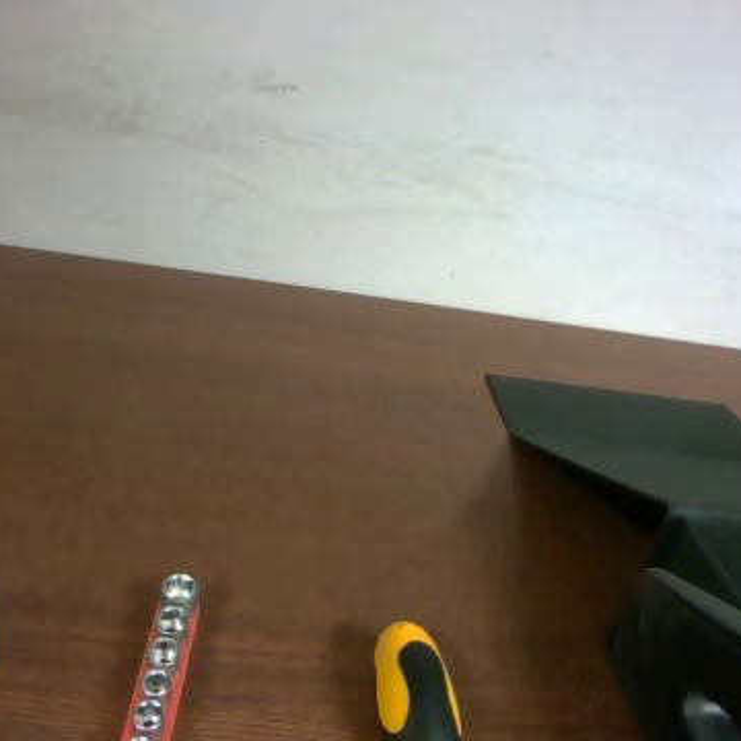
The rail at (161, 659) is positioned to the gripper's left.
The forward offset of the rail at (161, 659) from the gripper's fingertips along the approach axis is 10.4 cm.
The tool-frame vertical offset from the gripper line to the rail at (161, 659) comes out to 13.2 cm down.
